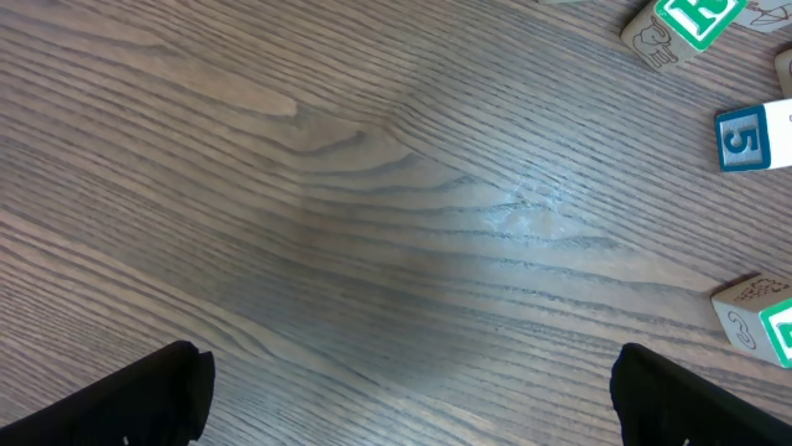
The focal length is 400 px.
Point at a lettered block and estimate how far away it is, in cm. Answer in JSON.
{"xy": [751, 129], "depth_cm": 18.4}
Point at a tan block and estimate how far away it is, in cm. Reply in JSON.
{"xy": [650, 37], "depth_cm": 19.2}
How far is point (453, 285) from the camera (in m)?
0.219
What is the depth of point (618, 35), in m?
0.208
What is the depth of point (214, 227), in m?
0.224
